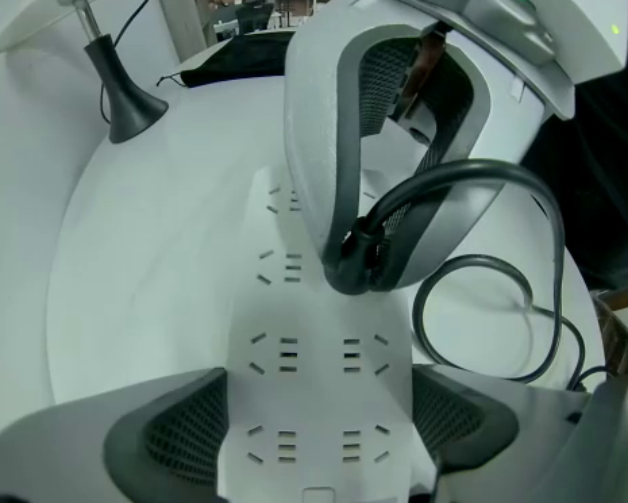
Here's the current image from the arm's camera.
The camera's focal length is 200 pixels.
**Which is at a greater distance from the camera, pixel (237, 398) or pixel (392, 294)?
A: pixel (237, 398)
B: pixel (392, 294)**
B: pixel (392, 294)

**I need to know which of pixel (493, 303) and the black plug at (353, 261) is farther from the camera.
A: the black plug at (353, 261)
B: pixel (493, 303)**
B: pixel (493, 303)

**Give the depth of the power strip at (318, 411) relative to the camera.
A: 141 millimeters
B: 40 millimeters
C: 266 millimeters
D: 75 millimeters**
D: 75 millimeters

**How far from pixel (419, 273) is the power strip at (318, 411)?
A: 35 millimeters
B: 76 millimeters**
B: 76 millimeters

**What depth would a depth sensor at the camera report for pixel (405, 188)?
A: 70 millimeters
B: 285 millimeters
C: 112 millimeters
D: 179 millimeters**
A: 70 millimeters

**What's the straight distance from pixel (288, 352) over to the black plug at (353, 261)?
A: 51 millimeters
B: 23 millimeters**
A: 51 millimeters

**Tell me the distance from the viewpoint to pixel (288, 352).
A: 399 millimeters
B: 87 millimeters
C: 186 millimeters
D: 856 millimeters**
B: 87 millimeters

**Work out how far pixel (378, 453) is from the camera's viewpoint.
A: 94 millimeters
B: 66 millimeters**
B: 66 millimeters

